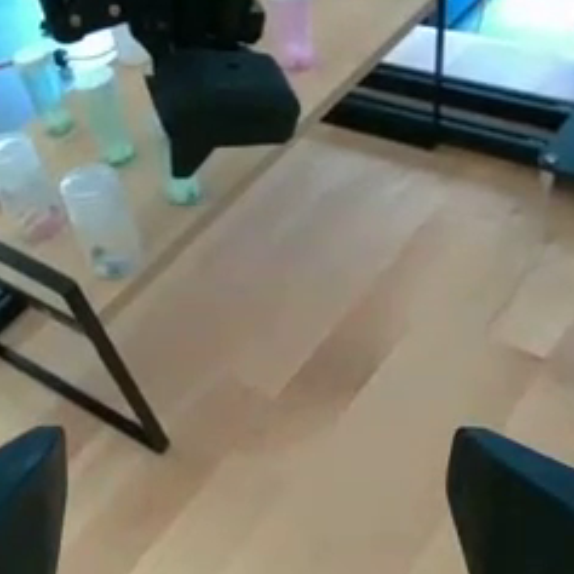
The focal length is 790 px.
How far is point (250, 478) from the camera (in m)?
0.521
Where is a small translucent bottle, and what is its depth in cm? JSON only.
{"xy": [35, 56], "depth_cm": 53.5}
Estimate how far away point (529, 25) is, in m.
2.296
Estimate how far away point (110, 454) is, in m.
0.559
